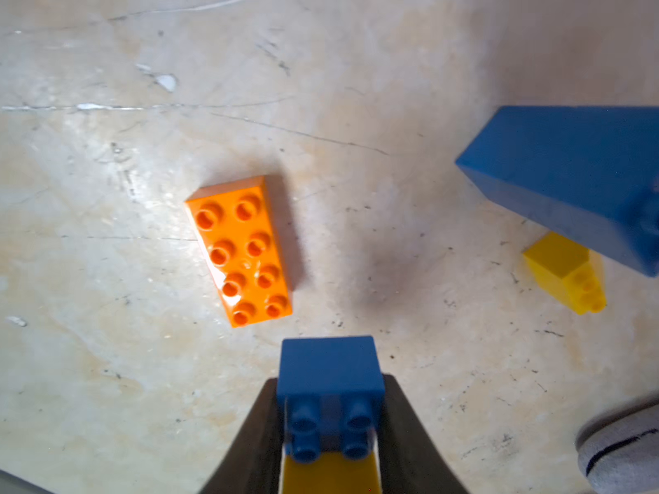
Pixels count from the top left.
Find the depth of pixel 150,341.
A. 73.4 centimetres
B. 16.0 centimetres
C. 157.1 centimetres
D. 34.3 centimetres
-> B.
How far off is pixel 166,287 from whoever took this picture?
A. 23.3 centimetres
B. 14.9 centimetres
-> B.
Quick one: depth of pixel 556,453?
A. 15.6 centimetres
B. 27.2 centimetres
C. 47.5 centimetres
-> B.
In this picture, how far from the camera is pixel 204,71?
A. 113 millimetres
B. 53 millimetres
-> A.
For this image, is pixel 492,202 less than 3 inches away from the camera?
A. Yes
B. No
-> B.
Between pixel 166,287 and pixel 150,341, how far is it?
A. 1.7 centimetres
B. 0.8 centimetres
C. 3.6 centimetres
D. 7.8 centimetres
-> C.
